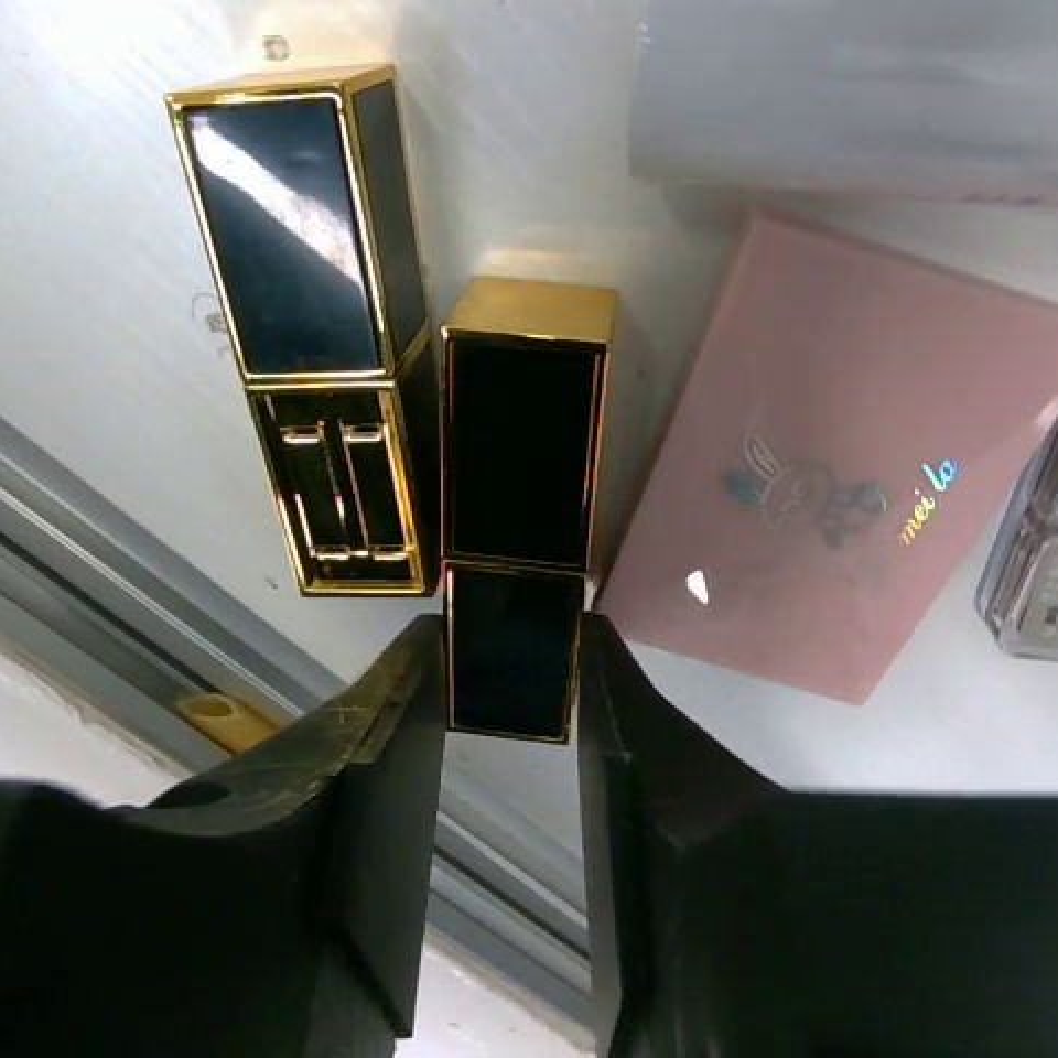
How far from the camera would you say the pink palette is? Roughly 124 mm
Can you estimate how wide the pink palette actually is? Roughly 51 mm
